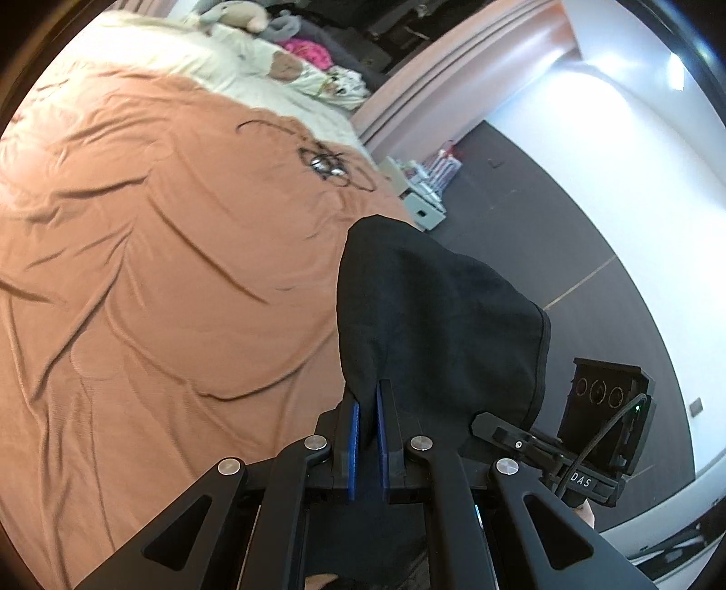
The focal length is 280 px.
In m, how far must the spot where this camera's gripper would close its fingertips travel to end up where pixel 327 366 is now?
0.178

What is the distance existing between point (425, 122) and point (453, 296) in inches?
67.52

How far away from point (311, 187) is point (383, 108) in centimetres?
113.1

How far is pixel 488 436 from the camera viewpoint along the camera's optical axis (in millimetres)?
162

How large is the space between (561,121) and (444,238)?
1190mm

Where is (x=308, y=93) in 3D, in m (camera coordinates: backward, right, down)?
(-1.142, -0.300, -1.184)

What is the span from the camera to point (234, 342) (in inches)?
10.60

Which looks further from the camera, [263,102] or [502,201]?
[502,201]

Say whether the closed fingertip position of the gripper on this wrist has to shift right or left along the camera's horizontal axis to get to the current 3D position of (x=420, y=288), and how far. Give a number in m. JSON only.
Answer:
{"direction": "right", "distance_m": 0.030}

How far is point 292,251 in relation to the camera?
422 millimetres

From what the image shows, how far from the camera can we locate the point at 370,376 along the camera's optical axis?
11.4 centimetres

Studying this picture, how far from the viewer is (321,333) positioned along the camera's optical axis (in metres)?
0.326

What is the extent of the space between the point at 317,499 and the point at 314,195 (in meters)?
0.566

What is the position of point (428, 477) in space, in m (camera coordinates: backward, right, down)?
(-0.066, 0.017, 0.044)

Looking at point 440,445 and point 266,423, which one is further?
point 266,423

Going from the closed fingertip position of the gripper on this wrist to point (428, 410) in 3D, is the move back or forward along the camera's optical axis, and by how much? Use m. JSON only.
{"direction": "forward", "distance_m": 0.027}

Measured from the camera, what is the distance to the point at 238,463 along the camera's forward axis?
0.064 meters

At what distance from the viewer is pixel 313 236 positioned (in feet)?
1.578

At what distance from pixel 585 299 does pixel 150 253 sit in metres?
1.587

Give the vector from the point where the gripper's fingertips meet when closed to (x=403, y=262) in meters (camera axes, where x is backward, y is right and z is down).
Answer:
(-0.012, 0.020, -0.061)

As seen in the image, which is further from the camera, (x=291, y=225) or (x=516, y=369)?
(x=291, y=225)

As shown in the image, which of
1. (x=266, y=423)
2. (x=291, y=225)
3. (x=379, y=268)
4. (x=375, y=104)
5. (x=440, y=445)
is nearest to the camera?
(x=440, y=445)

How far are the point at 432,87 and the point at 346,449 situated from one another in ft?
5.736

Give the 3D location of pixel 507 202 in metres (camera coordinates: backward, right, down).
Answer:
(-1.416, 0.846, -0.663)

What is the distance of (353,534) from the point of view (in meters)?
0.131

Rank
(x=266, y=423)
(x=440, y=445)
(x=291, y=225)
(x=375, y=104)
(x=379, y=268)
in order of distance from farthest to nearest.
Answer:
(x=375, y=104) → (x=291, y=225) → (x=266, y=423) → (x=379, y=268) → (x=440, y=445)

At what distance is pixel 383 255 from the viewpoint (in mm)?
138
